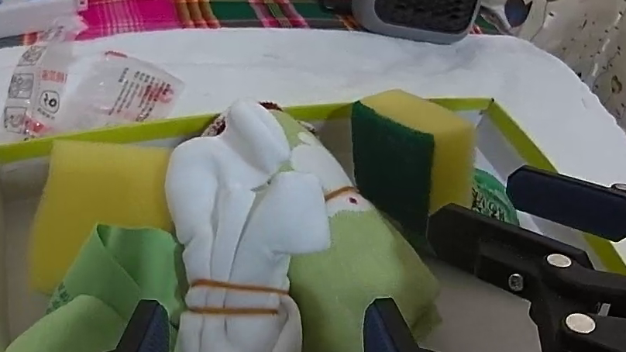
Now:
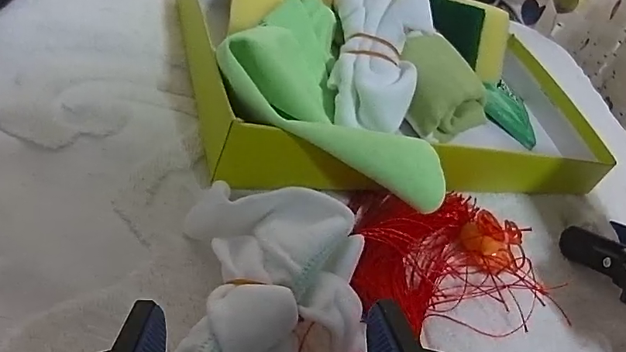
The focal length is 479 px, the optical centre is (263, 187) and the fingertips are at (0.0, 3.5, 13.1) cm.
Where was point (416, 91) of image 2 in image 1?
[305, 345]
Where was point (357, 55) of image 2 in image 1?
[204, 317]
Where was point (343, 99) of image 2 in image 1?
out of view
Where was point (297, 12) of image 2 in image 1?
[99, 262]
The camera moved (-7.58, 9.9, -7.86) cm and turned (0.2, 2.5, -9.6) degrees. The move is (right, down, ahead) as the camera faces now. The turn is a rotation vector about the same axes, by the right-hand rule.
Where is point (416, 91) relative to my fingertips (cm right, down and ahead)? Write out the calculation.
In image 1: (305, 345)
Lens distortion: small
Corrected for the turn = (305, 345) rotated by (-0.2, -2.5, 9.6) degrees = (257, 350)
Shift in y = 350 - 91 = 259 px
Pixels from centre = 350 - 187 = 163 px
Depth = (focal length · move down - pixels from centre · move ahead) / shift = (479 · 9.9 - 163 · (-7.86)) / 259 = (4742.1 - (-1281.18)) / 259 = 6023.28 / 259 = 23.3 cm
Right of the camera ≈ 7.8 cm
Down from the camera ≈ -4.9 cm
Offset = (right, down, depth) - fingertips = (7.8, -4.9, 23.3) - (0.0, 3.5, 13.1) = (7.8, -8.4, 10.2) cm
Is that point where the fingertips would close? no
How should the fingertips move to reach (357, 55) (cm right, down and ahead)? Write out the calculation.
In image 1: (204, 317)
Lens distortion: small
Corrected for the turn = (204, 317) rotated by (-0.2, -2.5, 9.6) degrees = (161, 306)
Shift in y = 306 - 55 = 251 px
Pixels from centre = 306 - 187 = 119 px
Depth = (focal length · move down - pixels from centre · move ahead) / shift = (479 · 9.9 - 119 · (-7.86)) / 251 = (4742.1 - (-935.34)) / 251 = 5677.44 / 251 = 22.6 cm
Right of the camera ≈ 4.6 cm
Down from the camera ≈ -6.5 cm
Offset = (right, down, depth) - fingertips = (4.6, -6.5, 22.6) - (0.0, 3.5, 13.1) = (4.6, -10.0, 9.5) cm
Is that point where the fingertips would close? no
